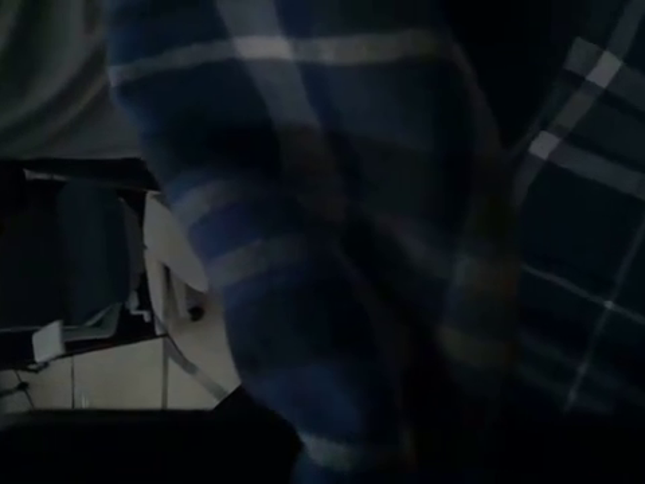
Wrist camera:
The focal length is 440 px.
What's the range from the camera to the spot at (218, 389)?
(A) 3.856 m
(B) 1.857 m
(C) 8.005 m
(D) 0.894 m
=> B
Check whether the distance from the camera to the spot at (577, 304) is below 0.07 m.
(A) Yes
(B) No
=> B
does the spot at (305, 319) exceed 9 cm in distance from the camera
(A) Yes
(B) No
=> B
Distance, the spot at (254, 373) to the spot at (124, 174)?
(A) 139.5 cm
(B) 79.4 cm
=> B
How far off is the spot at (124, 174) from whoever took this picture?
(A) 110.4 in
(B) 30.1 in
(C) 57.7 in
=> B
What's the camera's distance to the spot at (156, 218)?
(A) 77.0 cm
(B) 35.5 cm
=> A
